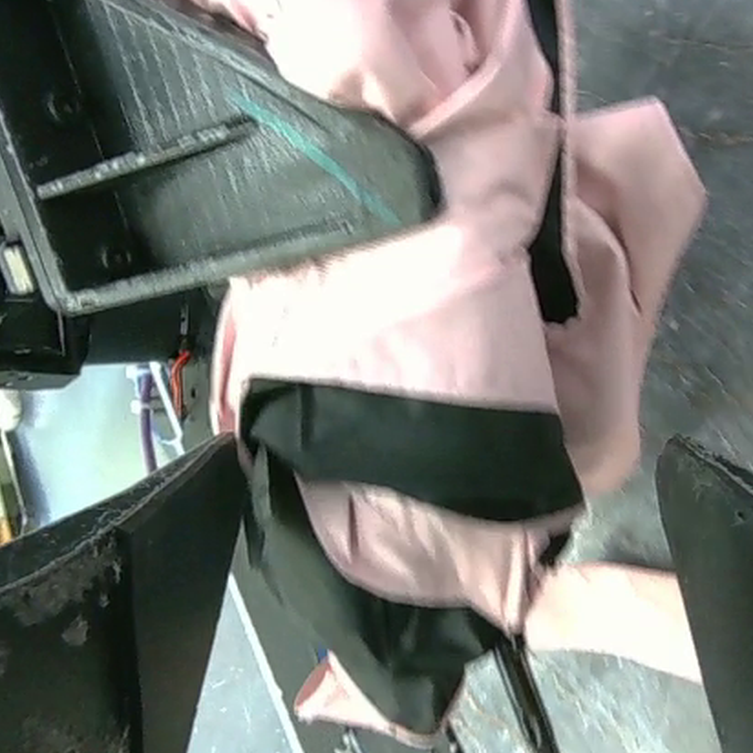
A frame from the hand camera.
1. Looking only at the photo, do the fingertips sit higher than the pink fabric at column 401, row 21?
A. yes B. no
B
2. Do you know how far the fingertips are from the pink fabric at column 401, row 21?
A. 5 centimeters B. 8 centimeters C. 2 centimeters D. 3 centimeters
B
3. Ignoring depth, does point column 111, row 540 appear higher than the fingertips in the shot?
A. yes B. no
B
